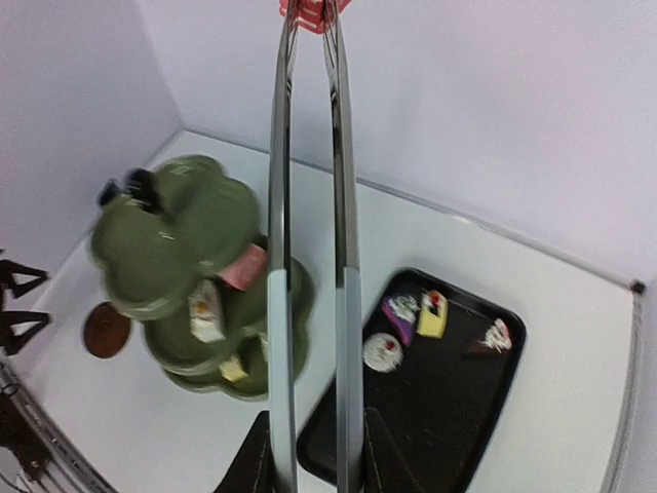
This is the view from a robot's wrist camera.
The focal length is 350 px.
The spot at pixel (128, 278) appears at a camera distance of 31.2 cm.
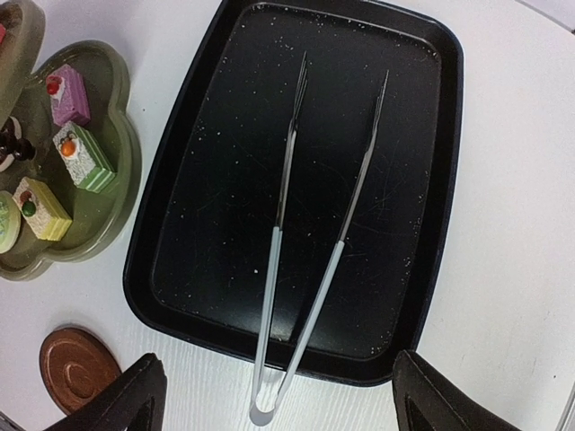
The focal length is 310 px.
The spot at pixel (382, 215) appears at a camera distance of 24.5 cm.
